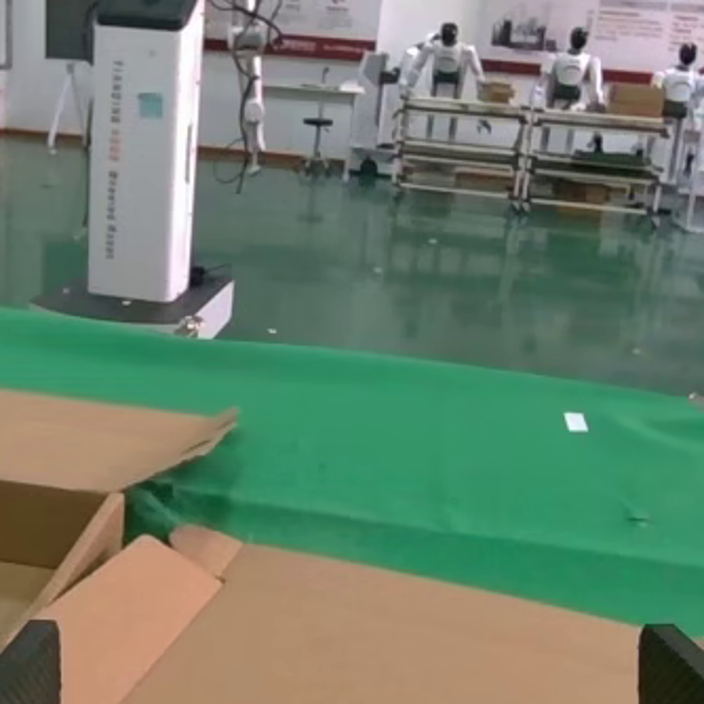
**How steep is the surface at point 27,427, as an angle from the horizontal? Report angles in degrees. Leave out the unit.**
5

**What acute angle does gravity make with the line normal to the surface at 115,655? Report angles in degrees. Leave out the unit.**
46

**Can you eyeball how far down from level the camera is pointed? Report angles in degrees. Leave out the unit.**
21

